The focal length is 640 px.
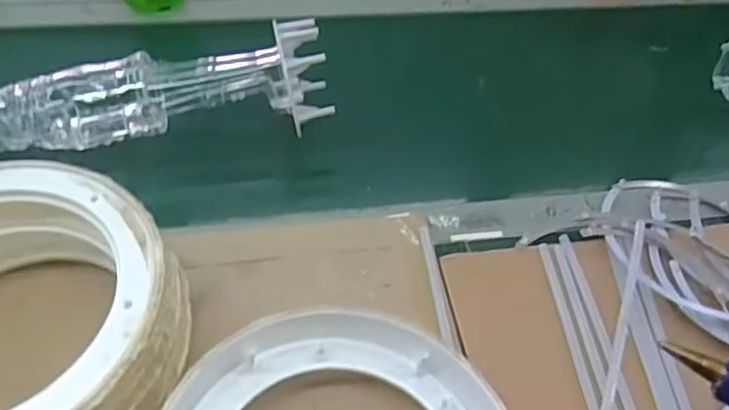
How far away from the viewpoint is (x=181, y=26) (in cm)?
77.4

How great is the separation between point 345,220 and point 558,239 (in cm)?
18.0

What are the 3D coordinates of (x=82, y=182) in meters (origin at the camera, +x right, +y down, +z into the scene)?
(-0.185, -0.015, 0.422)

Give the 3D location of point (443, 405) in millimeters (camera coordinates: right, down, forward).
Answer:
(52, 131, 416)

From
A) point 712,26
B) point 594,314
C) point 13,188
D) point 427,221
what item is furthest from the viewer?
point 712,26

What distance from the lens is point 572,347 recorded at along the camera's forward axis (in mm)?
466

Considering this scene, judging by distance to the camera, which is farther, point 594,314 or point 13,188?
point 594,314

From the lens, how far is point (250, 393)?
1.323 feet

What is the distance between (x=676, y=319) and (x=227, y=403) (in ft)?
1.105

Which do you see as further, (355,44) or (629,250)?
(355,44)

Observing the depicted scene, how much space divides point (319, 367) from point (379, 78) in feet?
1.788

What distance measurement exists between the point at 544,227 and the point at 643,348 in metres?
0.125

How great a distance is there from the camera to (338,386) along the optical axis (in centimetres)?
43.2

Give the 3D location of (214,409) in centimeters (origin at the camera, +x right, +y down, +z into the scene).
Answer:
(-9.1, 12.4, 39.0)

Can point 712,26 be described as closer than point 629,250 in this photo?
No

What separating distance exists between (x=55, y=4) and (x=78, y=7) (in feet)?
0.078

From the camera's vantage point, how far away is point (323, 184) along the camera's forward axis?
93.7 cm

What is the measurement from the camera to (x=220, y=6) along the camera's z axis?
2.565 feet

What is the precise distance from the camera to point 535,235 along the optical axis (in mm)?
533

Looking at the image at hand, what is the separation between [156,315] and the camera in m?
0.366

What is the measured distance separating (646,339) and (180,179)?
0.575 m

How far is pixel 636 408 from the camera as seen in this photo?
17.19 inches

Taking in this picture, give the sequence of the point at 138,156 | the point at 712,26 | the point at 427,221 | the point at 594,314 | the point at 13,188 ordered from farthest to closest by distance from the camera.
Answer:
the point at 712,26 → the point at 138,156 → the point at 427,221 → the point at 594,314 → the point at 13,188
